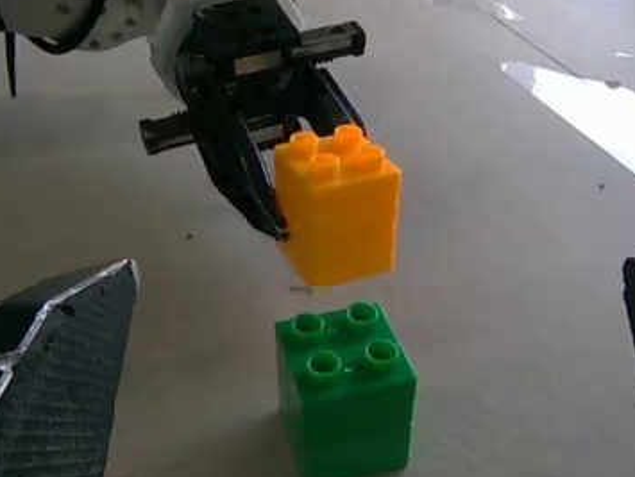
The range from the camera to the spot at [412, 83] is 0.41 meters.
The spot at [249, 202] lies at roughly 0.24 meters from the camera.
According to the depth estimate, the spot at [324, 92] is 0.28 meters from the camera.
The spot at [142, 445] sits 0.21 meters from the camera.
